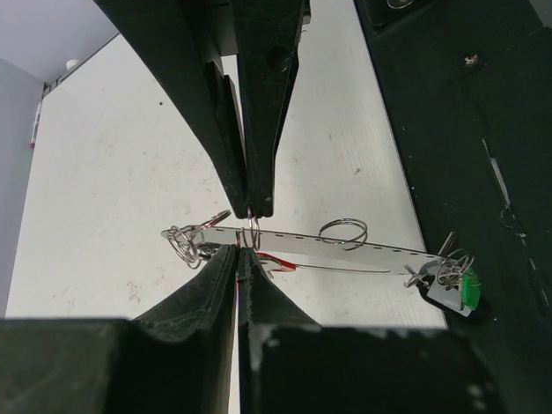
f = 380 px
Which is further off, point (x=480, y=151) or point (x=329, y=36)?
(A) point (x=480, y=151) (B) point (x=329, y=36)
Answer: (B)
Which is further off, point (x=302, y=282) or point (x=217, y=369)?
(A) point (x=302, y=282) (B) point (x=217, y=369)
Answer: (A)
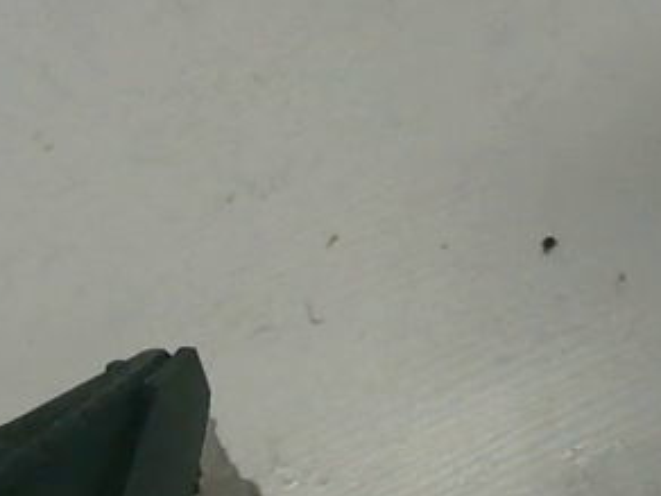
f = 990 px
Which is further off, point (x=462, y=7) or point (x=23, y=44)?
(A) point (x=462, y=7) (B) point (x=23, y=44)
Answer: (B)
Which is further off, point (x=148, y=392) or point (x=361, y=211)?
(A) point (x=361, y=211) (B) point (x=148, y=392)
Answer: (A)
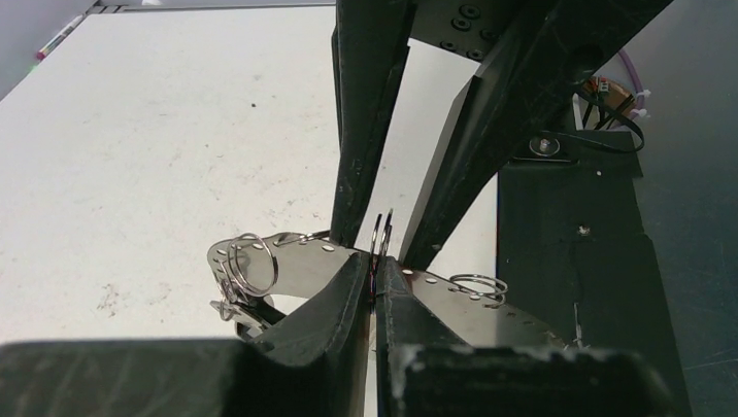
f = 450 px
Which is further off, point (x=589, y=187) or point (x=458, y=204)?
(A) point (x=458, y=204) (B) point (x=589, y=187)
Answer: (B)
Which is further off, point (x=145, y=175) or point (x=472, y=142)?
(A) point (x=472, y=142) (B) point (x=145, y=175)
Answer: (B)
